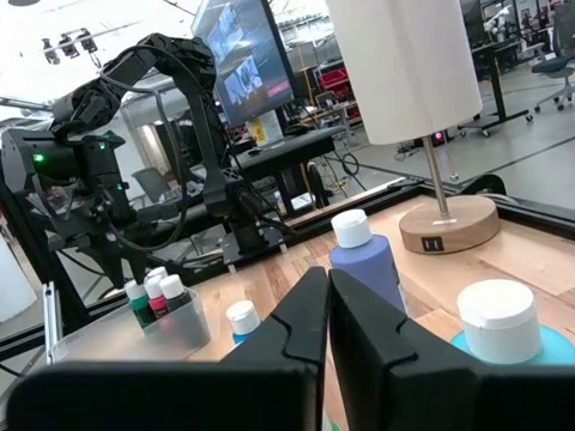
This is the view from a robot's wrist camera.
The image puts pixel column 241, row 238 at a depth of 0.78 meters.
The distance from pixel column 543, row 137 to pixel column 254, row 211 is 3.49 meters.
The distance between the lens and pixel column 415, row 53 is 0.46 meters.
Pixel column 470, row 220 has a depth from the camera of 0.54 meters.
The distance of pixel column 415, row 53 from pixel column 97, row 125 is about 0.43 meters.
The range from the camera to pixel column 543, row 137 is 3.32 meters.
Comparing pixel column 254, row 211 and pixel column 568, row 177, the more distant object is pixel column 568, row 177.
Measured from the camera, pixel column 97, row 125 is 0.54 meters away.
